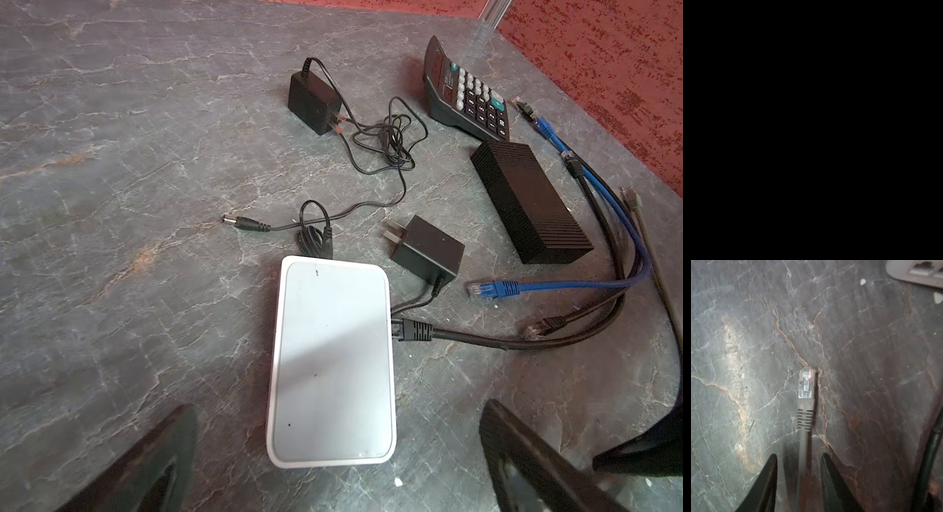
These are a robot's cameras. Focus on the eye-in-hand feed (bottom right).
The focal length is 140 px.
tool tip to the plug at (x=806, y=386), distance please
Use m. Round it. Looks like 0.05 m.
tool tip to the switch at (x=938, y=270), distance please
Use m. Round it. Looks like 0.16 m.
